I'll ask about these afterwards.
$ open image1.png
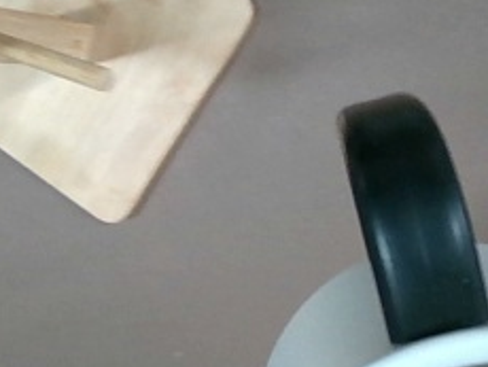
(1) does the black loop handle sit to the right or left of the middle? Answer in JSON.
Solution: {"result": "right"}
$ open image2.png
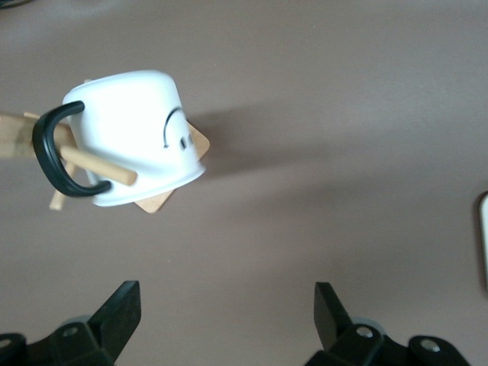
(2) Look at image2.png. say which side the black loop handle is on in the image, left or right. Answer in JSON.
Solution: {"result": "left"}
